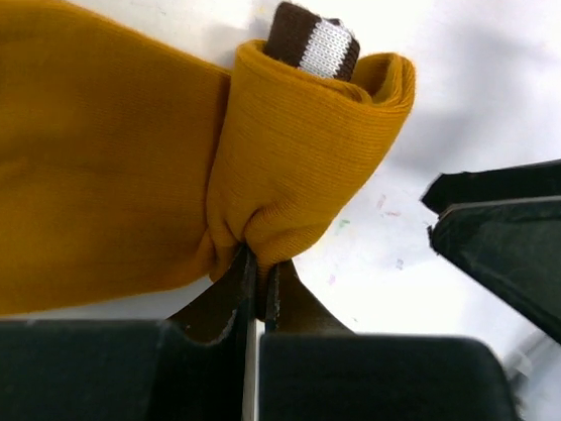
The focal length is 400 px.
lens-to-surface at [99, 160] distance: 4.7 inches
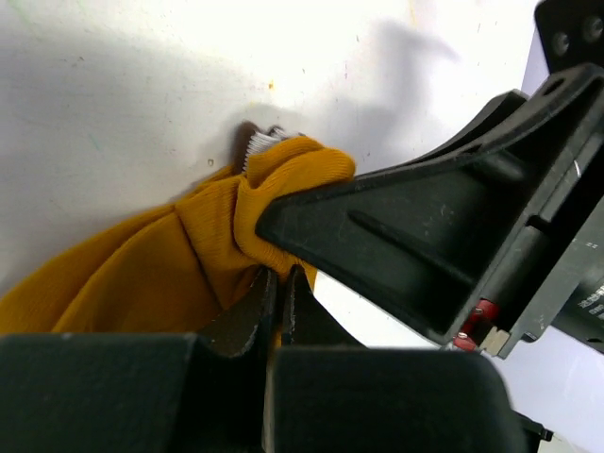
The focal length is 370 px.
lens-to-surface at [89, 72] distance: 3.9 inches
